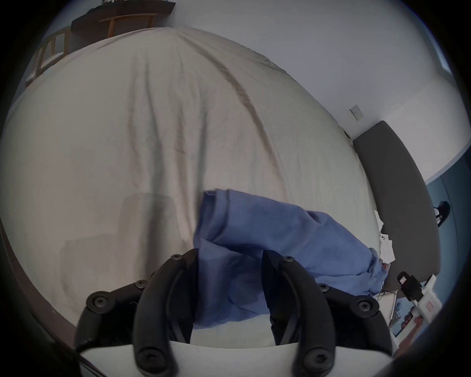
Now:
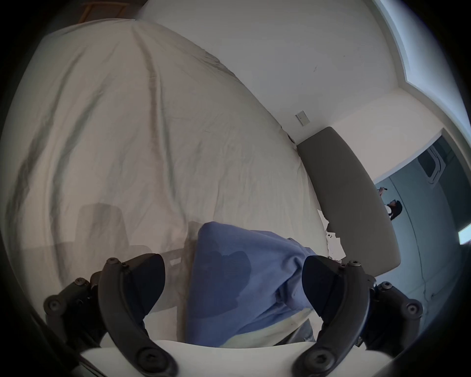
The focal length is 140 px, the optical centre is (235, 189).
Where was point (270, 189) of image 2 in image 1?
[343, 194]
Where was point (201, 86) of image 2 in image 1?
[273, 94]
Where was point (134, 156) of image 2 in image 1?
[263, 177]
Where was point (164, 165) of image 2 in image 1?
[284, 183]
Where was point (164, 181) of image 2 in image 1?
[287, 197]
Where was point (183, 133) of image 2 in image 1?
[285, 150]
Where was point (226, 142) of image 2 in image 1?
[310, 152]
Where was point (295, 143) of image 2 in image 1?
[351, 138]
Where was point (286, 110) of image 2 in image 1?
[340, 104]
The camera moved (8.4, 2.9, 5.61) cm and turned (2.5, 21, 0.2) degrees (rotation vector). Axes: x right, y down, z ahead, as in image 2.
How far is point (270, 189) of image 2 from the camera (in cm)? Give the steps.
In image 1: (343, 194)
Lens distortion: too large to triangulate
Depth ≈ 37.0 cm
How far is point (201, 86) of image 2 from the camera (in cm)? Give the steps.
In image 1: (273, 94)
Lens distortion: too large to triangulate
Depth ≈ 34.9 cm
